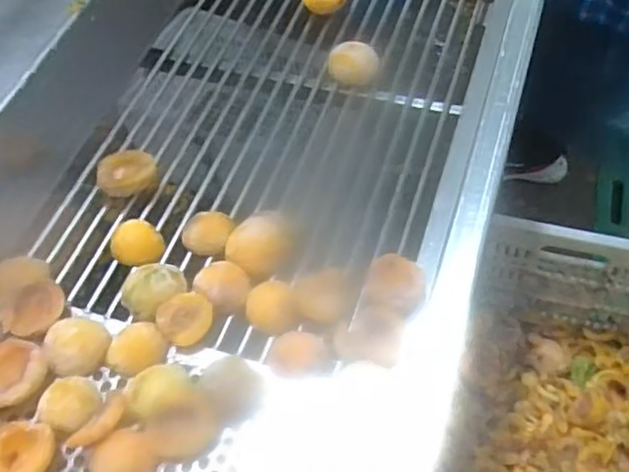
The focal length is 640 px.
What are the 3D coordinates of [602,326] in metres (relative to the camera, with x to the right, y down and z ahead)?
(0.512, 0.160, 1.109)

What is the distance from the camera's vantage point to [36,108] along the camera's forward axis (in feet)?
2.399

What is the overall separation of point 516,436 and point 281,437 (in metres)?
0.596

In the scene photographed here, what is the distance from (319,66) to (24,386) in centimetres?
51.5

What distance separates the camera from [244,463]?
1.879 ft

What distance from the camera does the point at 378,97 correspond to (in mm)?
811

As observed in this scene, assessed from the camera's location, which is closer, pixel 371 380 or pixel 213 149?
pixel 371 380

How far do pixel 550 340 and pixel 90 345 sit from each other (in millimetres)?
819

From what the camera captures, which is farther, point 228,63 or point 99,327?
point 228,63

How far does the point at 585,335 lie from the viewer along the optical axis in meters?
1.130

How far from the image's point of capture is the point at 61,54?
74.8 centimetres

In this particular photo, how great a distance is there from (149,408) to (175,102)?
1.382 ft

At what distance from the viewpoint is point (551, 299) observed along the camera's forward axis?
1.140 m

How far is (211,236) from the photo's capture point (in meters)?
0.695

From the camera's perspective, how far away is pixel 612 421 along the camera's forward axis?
40.02 inches

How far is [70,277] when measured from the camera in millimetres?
711

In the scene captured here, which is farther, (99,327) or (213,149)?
(213,149)

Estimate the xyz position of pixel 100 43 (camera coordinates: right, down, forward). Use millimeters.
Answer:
(-269, -242, 827)

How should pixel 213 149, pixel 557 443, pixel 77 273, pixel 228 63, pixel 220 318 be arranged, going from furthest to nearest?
pixel 557 443, pixel 228 63, pixel 213 149, pixel 77 273, pixel 220 318

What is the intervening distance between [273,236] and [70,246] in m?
0.237

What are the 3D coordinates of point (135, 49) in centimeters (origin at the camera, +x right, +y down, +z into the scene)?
(-24.7, -25.8, 90.4)

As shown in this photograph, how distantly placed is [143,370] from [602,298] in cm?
81.9

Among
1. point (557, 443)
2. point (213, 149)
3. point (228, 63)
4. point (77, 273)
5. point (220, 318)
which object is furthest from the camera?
point (557, 443)
